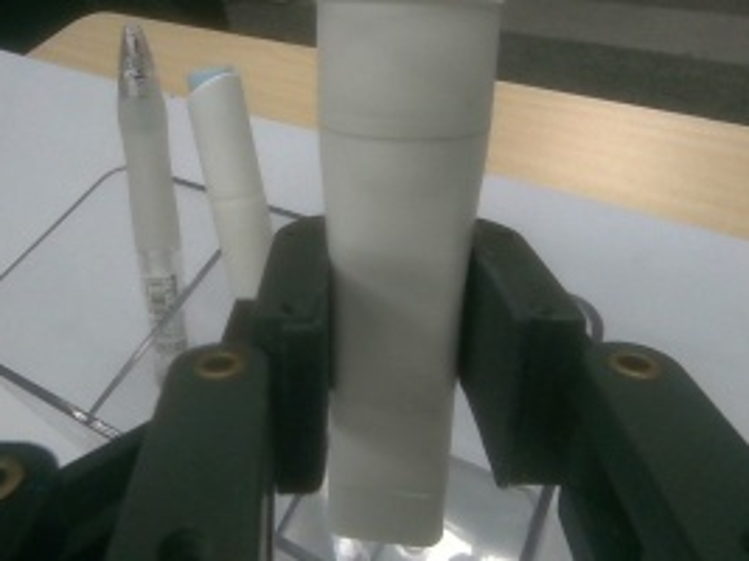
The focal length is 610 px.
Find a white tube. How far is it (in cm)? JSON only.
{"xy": [217, 105], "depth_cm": 12.8}
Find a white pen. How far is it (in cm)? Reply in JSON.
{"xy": [138, 91], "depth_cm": 14.5}
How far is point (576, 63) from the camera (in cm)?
146.3
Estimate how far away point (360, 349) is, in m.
0.088
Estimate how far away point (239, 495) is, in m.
0.051
